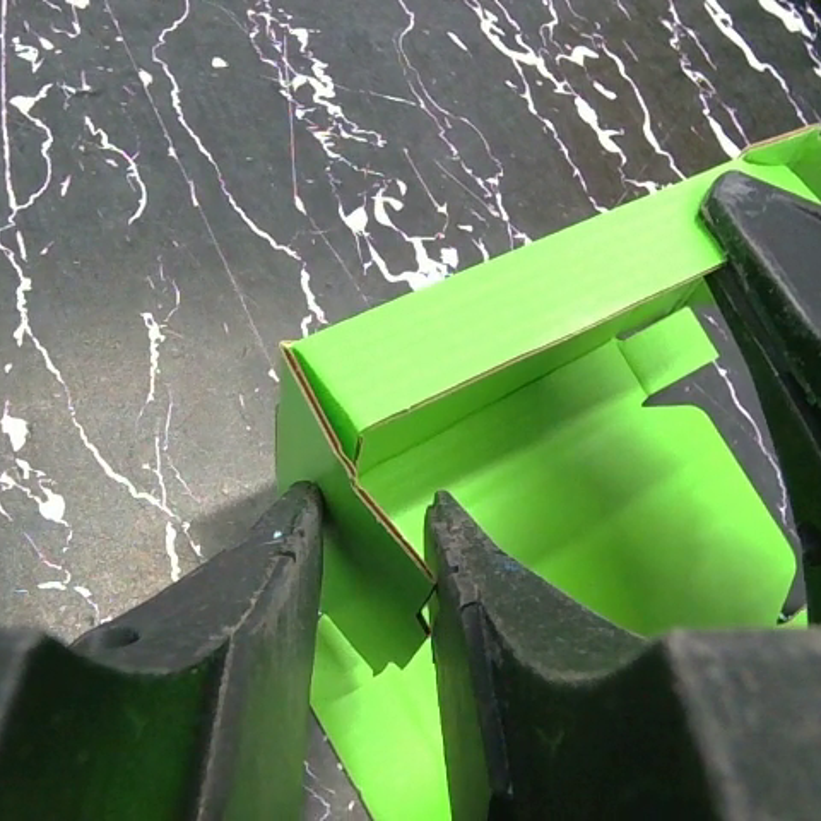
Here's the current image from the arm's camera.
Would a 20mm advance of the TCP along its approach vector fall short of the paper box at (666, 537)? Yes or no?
Yes.
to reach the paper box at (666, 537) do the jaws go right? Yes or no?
Yes.
